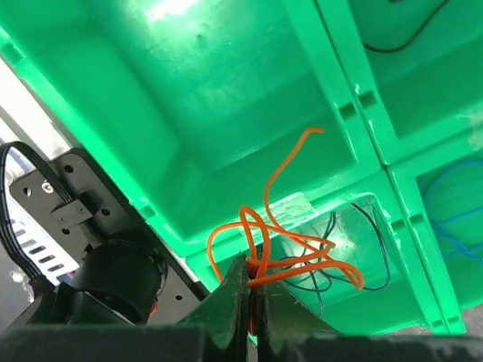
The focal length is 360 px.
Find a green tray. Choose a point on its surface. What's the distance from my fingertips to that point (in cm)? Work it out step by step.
Where the fingertips would meet: at (252, 265), depth ≈ 14.9 cm
Green tray: at (189, 95), depth ≈ 23.0 cm
Ahead = object depth − fingertip depth = 23.0 − 14.9 = 8.1 cm
Right of the fingertips ≈ -4.2 cm
Down from the fingertips ≈ -9.9 cm
Distance = √(ahead² + right² + down²) = √(8.1² + (-4.2)² + (-9.9)²) = 13.5 cm
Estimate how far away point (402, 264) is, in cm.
20.5
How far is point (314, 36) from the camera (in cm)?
14.0
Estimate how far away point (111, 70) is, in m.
0.20
